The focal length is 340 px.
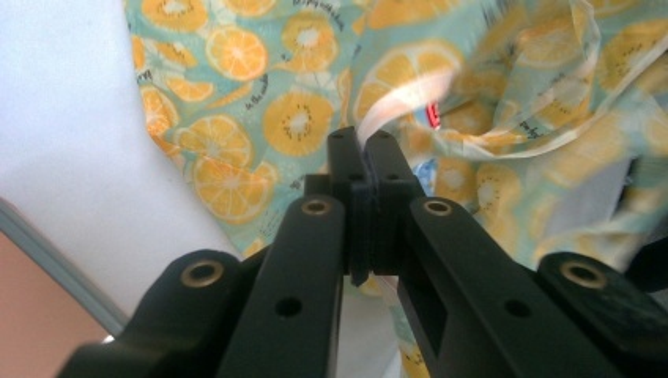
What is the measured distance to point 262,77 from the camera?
0.241 m

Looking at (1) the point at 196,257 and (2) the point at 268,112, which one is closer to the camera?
(1) the point at 196,257

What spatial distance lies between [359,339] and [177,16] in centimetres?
26.2

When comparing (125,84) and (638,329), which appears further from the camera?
(125,84)

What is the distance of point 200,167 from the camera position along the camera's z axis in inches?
8.57

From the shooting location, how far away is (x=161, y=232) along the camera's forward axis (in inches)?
8.34

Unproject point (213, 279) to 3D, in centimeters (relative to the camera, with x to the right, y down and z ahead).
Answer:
(-2.2, 1.6, 6.2)

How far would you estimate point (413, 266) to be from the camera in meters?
0.082

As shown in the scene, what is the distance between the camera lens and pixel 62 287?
187 mm

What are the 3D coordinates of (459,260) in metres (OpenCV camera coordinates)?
(0.023, 0.013, 0.063)

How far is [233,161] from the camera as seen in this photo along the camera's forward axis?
0.725 feet

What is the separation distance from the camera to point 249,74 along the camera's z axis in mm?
242

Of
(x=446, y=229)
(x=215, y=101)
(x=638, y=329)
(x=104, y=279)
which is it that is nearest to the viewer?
(x=638, y=329)

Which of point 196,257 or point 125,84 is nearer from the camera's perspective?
point 196,257

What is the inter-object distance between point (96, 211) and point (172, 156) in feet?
0.181

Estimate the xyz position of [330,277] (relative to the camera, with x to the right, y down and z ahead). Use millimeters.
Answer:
(-1, 16, 60)

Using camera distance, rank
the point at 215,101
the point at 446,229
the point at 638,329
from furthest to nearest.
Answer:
the point at 215,101
the point at 446,229
the point at 638,329

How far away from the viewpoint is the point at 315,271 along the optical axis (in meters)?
0.061

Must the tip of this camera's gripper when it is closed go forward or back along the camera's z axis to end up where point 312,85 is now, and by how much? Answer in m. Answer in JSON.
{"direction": "forward", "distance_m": 0.127}

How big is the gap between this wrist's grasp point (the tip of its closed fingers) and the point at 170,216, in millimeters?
156

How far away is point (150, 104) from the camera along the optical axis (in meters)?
0.229

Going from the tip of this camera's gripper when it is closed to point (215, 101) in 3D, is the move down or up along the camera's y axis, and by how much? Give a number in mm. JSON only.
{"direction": "up", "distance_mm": 56}

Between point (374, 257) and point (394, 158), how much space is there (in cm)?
2.9

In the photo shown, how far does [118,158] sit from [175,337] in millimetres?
215

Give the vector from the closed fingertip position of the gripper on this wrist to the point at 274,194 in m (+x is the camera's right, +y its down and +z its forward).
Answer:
(-0.041, 0.008, 0.104)

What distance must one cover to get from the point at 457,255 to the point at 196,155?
195 millimetres

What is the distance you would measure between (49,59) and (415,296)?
0.967 ft
